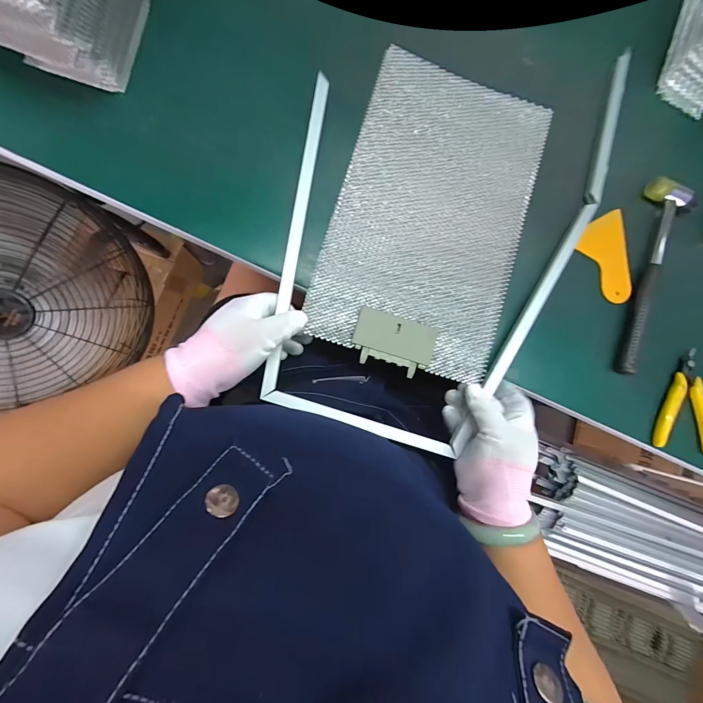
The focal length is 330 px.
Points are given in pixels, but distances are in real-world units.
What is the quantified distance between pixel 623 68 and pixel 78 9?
571 mm

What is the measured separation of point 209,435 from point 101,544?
54mm

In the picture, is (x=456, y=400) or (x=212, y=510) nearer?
(x=212, y=510)

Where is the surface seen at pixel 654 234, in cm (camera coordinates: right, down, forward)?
(36.8, -14.2, 39.5)

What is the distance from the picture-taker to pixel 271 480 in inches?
6.32

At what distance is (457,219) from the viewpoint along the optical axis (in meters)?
0.359

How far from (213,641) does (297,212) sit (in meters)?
0.324

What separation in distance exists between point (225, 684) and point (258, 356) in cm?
21.2

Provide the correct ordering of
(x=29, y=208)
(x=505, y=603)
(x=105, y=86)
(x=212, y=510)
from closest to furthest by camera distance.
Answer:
(x=212, y=510)
(x=505, y=603)
(x=105, y=86)
(x=29, y=208)

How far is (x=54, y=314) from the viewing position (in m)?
0.569

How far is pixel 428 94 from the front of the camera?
0.368 m

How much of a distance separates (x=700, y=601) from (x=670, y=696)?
311mm

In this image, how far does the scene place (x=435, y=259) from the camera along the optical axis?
1.163 ft

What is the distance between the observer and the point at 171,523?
13.2 centimetres

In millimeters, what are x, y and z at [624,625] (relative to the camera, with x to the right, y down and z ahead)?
(555, 557, 663)

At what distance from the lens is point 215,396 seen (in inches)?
11.68

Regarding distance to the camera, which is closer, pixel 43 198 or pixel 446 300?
pixel 446 300

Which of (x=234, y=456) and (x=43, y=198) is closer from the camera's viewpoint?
(x=234, y=456)

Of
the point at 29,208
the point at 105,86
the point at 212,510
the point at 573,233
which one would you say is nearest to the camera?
the point at 212,510

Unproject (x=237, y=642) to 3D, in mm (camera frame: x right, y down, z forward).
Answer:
(-42, 108, 121)

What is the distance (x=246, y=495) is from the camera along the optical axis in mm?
153

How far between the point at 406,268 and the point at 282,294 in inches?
5.29

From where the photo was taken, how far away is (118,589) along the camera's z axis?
0.112 metres
